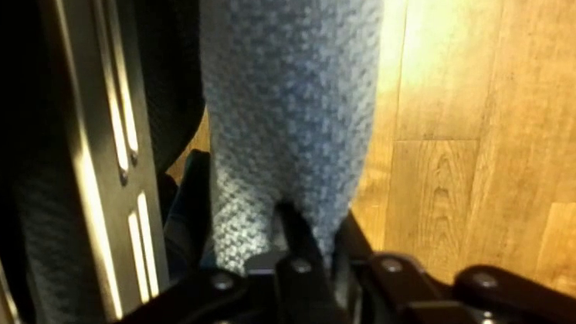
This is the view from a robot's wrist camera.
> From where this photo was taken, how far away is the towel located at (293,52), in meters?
0.144 meters
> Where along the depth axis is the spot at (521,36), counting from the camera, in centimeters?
101.6 centimeters
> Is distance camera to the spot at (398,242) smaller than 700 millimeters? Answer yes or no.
no
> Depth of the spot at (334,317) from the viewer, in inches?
4.0 inches
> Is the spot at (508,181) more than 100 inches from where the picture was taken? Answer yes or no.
no
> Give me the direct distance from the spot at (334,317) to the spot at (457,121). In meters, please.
1.031 meters
